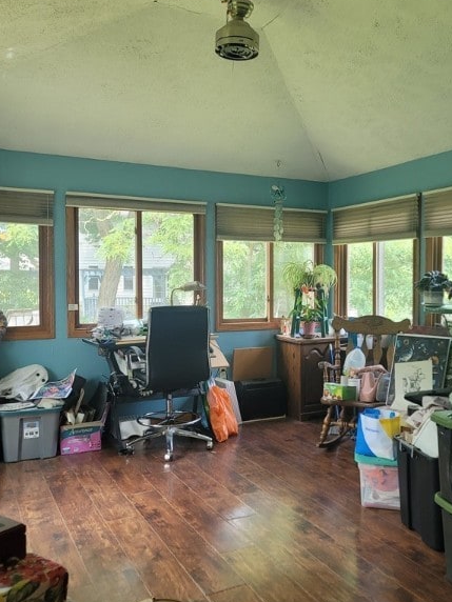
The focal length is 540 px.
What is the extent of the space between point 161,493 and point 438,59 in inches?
127

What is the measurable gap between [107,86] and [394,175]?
253 centimetres

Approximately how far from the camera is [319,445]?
4238 mm

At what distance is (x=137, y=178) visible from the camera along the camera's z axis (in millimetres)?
4913

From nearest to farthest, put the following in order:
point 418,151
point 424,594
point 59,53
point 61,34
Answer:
point 424,594, point 61,34, point 59,53, point 418,151

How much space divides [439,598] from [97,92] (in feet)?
12.5

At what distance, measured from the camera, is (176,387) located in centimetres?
407

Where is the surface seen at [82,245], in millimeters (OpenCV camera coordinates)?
(-1253, -485, 4772)

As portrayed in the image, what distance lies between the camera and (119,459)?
4129mm

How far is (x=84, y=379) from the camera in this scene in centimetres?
464

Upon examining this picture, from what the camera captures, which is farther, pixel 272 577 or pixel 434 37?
pixel 434 37

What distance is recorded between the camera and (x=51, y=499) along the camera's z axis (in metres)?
3.34

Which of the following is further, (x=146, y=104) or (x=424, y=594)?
(x=146, y=104)

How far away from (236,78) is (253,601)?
3.50 meters

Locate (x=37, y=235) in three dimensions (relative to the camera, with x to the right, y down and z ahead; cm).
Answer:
(-158, -55, 460)

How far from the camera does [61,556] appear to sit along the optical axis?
2610mm

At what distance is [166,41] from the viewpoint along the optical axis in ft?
11.7

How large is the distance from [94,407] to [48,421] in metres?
0.57

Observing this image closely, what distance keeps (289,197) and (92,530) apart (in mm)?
3768

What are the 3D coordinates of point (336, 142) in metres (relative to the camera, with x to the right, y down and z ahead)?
(1.01, -1.44, 4.82)

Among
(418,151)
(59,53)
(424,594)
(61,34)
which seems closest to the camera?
(424,594)

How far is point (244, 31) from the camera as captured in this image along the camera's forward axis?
286 centimetres

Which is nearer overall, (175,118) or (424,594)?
(424,594)
